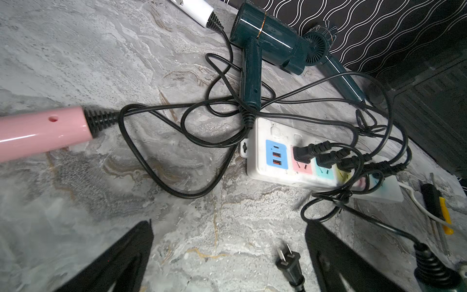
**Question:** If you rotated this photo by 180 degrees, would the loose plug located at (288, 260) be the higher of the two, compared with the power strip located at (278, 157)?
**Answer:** yes

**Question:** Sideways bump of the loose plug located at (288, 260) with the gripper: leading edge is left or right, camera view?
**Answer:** right

